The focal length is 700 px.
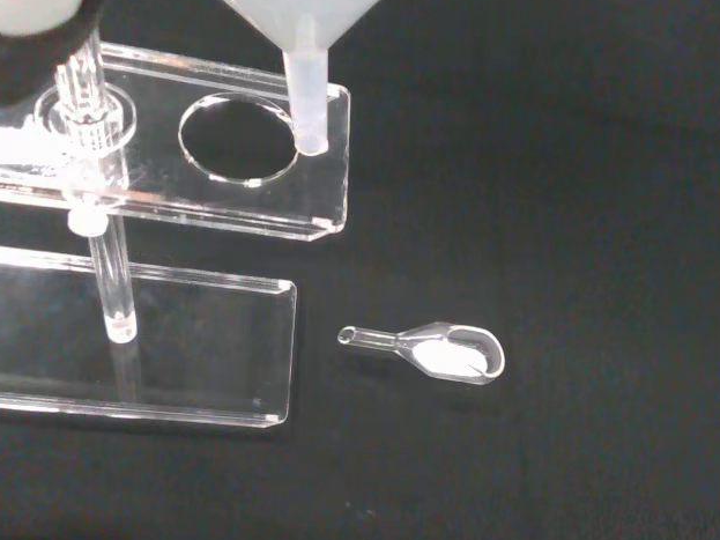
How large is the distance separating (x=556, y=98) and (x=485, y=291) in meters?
0.225

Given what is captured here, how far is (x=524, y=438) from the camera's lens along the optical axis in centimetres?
44.3

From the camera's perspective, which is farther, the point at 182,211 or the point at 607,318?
the point at 607,318

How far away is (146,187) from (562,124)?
438 mm

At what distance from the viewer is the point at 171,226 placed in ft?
1.538

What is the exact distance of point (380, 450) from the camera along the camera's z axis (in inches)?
16.49

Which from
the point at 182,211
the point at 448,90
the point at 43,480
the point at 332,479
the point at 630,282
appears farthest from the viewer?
the point at 448,90

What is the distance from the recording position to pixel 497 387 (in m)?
0.458

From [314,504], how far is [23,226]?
248 millimetres

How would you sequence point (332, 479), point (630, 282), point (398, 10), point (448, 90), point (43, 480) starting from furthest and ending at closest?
point (398, 10) > point (448, 90) > point (630, 282) > point (332, 479) > point (43, 480)

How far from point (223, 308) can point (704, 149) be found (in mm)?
452

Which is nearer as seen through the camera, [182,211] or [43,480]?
[182,211]

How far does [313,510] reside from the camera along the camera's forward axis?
15.45 inches

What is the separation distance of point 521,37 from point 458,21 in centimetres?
6.2

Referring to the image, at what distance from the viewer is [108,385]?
40.4 cm

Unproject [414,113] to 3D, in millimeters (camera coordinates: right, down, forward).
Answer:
(44, -127, 575)

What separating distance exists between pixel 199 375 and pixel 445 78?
338 millimetres

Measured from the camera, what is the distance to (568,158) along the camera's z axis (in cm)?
58.5

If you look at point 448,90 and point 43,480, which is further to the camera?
point 448,90

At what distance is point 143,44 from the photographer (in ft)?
1.810

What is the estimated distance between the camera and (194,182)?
263 millimetres

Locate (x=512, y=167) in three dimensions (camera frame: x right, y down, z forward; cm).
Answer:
(12.2, -8.3, 56.6)

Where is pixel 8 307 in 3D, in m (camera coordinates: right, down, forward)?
(-0.204, 0.022, 0.416)
